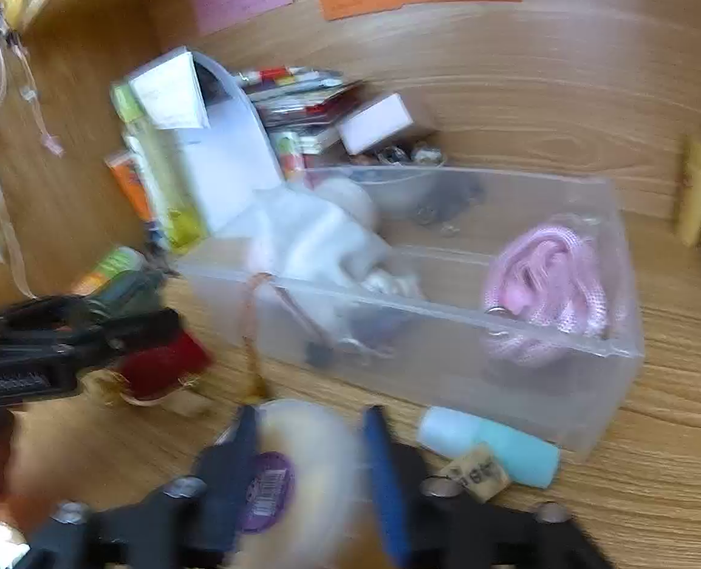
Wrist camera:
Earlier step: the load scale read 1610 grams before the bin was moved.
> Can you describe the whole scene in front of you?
A clear plastic bin sits on a wood-grain surface, holding a coiled pink cord and some whitish fabric. Behind it are a pile of small items and a pale rounded board, and a roundish object with a purple sticker is near my gripper fingers. A blue-and-aqua cylinder and a small tan block lie in front of the bin.
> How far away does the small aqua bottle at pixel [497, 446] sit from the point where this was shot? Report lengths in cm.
15.0 cm
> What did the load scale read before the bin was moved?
1610 grams
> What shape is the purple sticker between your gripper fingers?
Round, like an oval
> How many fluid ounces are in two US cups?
16 fluid ounces
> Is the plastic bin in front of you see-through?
Yes, it is
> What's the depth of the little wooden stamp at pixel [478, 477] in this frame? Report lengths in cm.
13.6 cm
